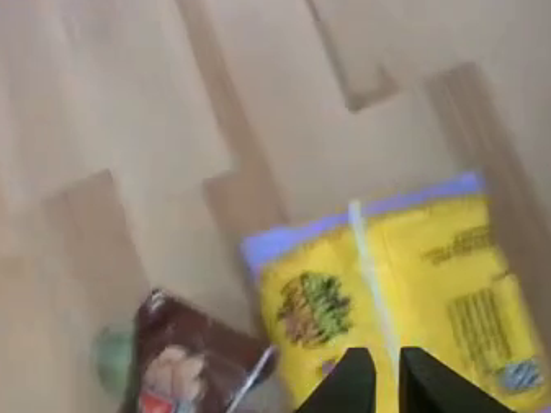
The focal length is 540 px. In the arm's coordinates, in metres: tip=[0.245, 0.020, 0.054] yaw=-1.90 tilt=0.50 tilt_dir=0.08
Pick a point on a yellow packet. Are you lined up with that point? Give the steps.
Yellow packet: pixel (398, 306)
Where the gripper would land: (420, 363)
Offset right in the image ≈ -0.006 m
Offset up in the image ≈ 0.017 m
Image right, in the arm's axes = (cos(yaw), sin(yaw)) = (cos(-1.90), sin(-1.90)) = (-0.323, -0.946)
Image up, in the arm's axes = (-sin(yaw), cos(yaw)) = (0.946, -0.323)
Move = offset right × image right + offset up × image up = -0.006 × (-0.323, -0.946) + 0.017 × (0.946, -0.323) = (0.018, 0.000) m
Goal = tip + move = (0.245, 0.020) + (0.018, 0.000) = (0.263, 0.020) m
Length of the move = √(0.018² + 0.000²) = 0.018 m
Lined up (within 0.02 m)? 0.018 < 0.02, so yes
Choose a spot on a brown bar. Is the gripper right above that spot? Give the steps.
Brown bar: pixel (177, 410)
Where the gripper would land: (420, 363)
Offset right in the image ≈ -0.062 m
Offset up in the image ≈ -0.012 m
Image right, in the arm's axes = (cos(yaw), sin(yaw)) = (cos(-1.90), sin(-1.90)) = (-0.323, -0.946)
Image up, in the arm's axes = (-sin(yaw), cos(yaw)) = (0.946, -0.323)
Move = offset right × image right + offset up × image up = -0.062 × (-0.323, -0.946) + (-0.012) × (0.946, -0.323) = (0.009, 0.063) m
Goal = tip + move = (0.245, 0.020) + (0.009, 0.063) = (0.254, 0.083) m
Length of the move = √(0.009² + 0.063²) = 0.064 m
Lined up (within 0.02 m)? 0.064 ≥ 0.02, so no
